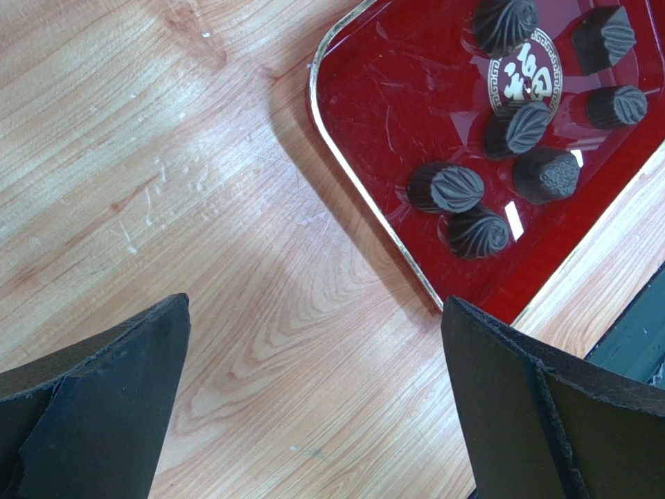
**Identify whether the chocolate seen at (500, 28) is left or right of the gripper in the image. Answer in JSON.**
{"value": "right"}

**aim check on the red tray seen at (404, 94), tolerance 0.02m
Answer in JSON.**
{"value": false}

**How far is it, along the gripper's heading, from the fingertips to the chocolate seen at (500, 28), in meters? Answer in JSON.**
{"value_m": 0.132}

